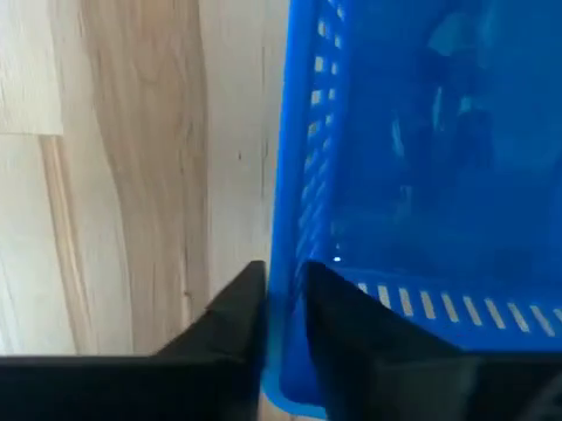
Would point 112,90 be more than 55 millimetres from the camera in this shot? yep
Please estimate how far point 50,264 lies from point 112,90. No need to be exact. Say it as you would aloud. eighty-two millimetres
Which of the two, point 50,264 or point 345,166, is further from the camera? point 50,264
If you measured straight from point 141,227 to point 345,166 with a ruler, what would you get? No need to be exact. Say it as you would aloud. eighty-three millimetres
how far away is point 141,227 from the camera in this shot
No need to be exact. Say it as you would aloud. one hundred forty-eight millimetres
Taking depth into account, what's the distance between point 166,257 and point 413,262? No need to be exact. Say it as you would aloud. ninety-five millimetres
